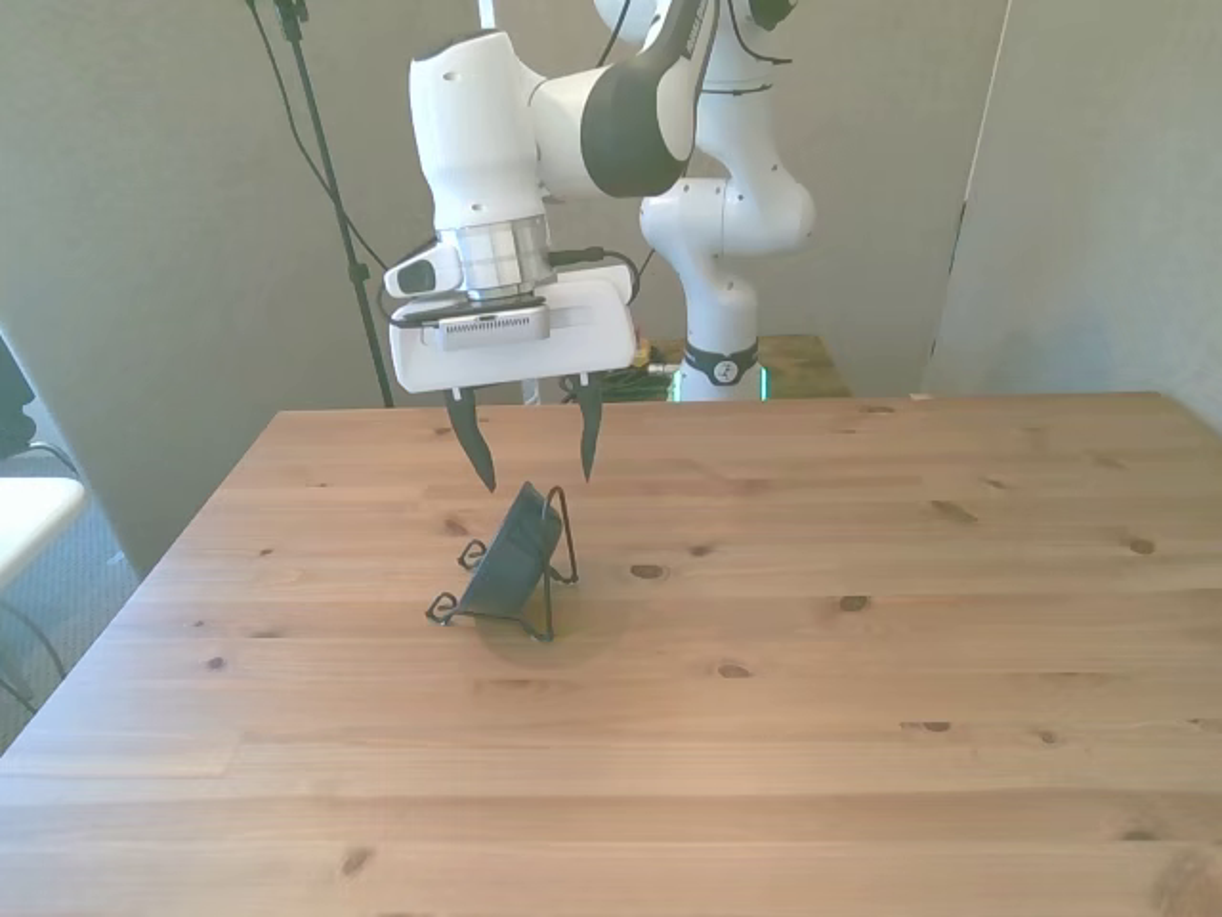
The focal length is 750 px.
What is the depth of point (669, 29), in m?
0.58
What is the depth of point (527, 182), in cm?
56.0
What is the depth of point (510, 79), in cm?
53.3
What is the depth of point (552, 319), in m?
0.60
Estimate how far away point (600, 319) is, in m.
0.59
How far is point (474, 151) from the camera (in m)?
0.53
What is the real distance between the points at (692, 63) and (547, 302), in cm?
22.3
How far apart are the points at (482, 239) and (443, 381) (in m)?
0.13
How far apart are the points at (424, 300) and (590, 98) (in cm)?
19.6
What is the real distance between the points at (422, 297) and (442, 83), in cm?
15.2
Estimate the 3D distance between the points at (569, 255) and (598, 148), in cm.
8.2
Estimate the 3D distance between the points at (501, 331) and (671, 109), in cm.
20.9
